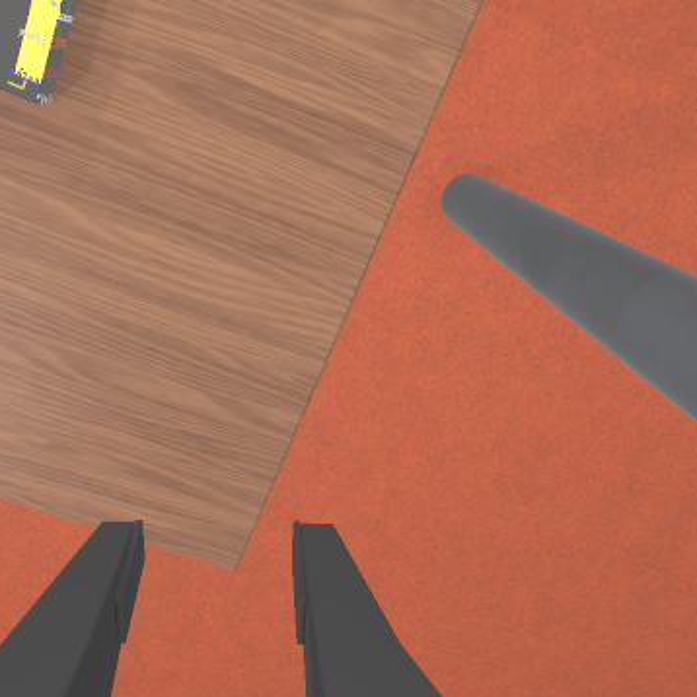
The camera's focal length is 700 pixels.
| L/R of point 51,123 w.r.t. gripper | Left. |
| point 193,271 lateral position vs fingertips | Left: 3 centimetres. |
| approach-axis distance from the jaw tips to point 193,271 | 31 centimetres. |
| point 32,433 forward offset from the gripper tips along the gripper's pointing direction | 32 centimetres. |
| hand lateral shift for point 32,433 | Left: 15 centimetres. |
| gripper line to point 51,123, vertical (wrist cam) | Up: 5 centimetres. |
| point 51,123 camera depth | 40 centimetres. |
